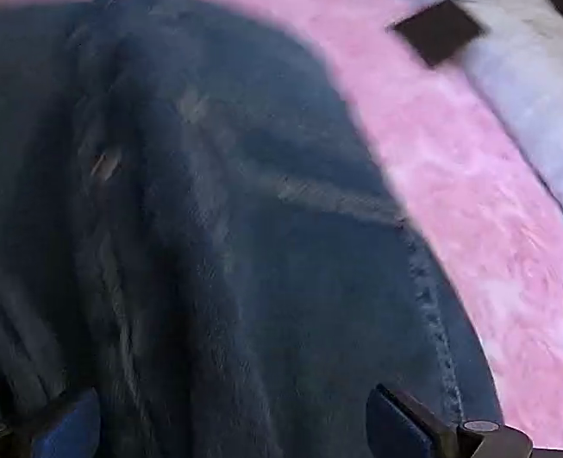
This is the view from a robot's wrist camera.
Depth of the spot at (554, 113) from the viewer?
approx. 85 cm
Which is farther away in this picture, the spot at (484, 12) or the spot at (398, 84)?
the spot at (484, 12)
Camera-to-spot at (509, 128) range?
approx. 86 cm
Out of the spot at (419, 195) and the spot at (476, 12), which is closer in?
the spot at (419, 195)
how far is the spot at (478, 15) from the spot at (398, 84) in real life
approx. 32 cm
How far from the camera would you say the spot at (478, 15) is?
approx. 90 cm
